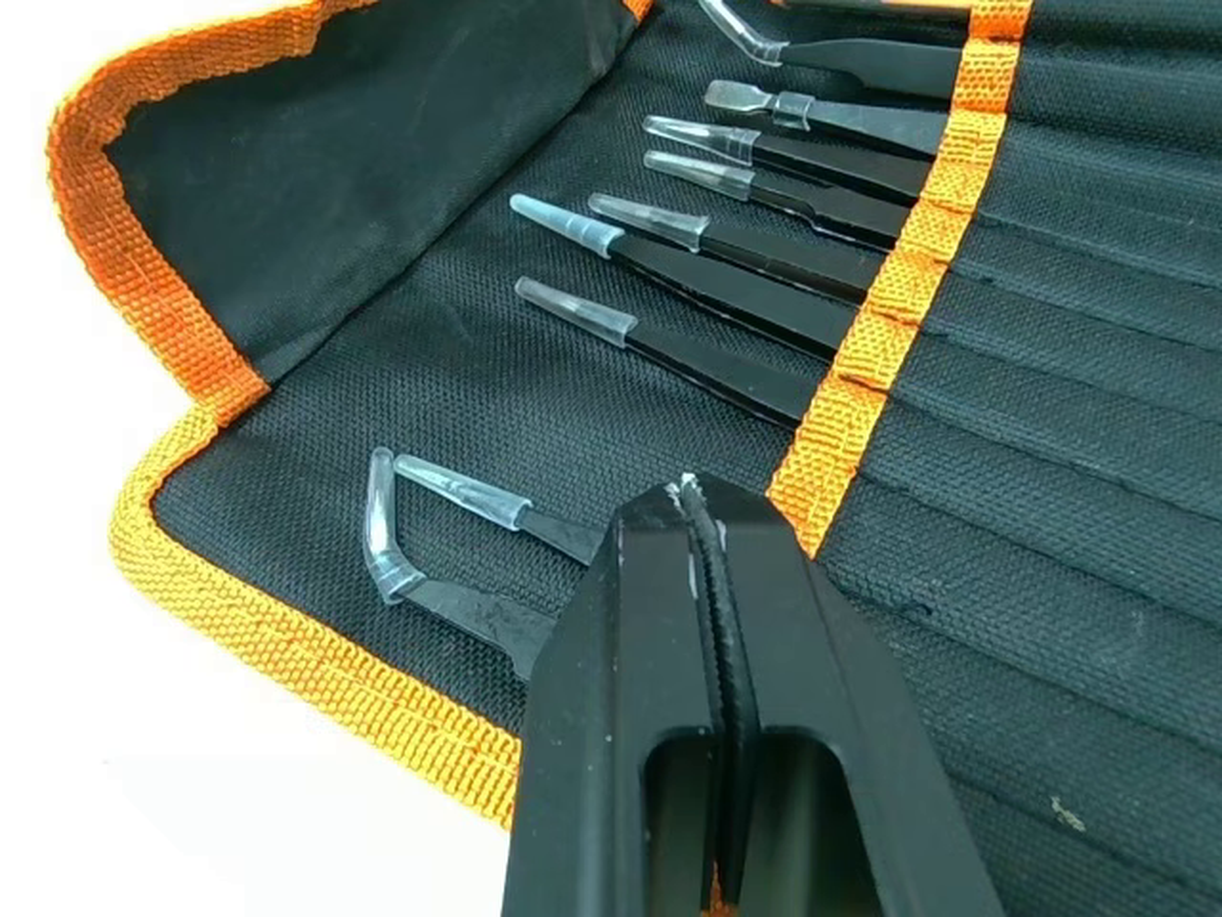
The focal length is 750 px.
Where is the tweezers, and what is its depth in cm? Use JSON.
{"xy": [875, 172], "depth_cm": 13.9}
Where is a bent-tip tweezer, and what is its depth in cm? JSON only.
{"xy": [905, 67], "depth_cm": 14.6}
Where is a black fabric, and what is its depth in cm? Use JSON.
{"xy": [1024, 539], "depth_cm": 9.7}
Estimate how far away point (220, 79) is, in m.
0.11
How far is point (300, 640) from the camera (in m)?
0.10
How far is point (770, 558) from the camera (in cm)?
7.5
